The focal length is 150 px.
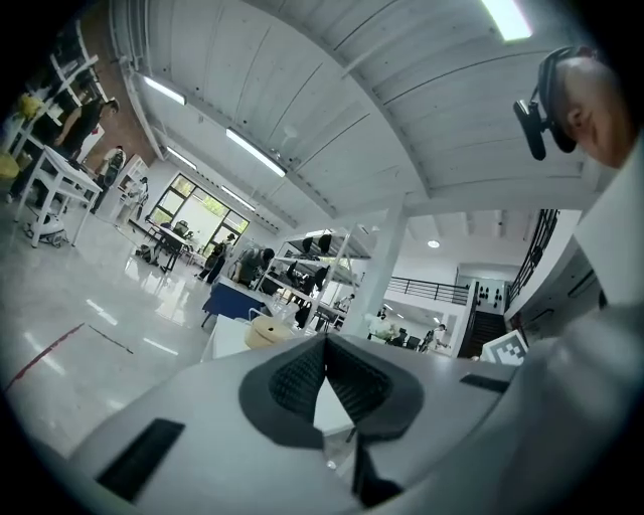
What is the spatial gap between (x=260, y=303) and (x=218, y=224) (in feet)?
11.944

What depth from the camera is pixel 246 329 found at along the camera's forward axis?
0.649 m

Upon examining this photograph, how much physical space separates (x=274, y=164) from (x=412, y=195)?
7.027 ft

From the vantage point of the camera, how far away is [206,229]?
404.9 cm

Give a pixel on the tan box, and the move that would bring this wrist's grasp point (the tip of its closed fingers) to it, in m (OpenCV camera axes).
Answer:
(267,336), offset (-0.205, 0.228, 0.380)

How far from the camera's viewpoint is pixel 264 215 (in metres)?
4.561

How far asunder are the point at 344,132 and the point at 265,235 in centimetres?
396.0

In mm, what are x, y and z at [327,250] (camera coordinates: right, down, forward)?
(63, -86, 1850)

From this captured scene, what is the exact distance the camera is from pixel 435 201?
5.211 ft

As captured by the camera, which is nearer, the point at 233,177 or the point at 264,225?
the point at 233,177

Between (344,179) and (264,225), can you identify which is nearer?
(344,179)

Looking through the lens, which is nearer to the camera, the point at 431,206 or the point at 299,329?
the point at 299,329

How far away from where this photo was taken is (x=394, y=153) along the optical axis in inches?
60.61

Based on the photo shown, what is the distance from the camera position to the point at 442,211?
1.628 metres

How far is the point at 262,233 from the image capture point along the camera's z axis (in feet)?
15.512

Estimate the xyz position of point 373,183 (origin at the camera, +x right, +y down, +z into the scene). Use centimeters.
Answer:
(79.5, -115.3, 214.4)

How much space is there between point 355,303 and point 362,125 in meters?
2.075

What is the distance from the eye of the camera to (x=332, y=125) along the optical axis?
1.532 metres
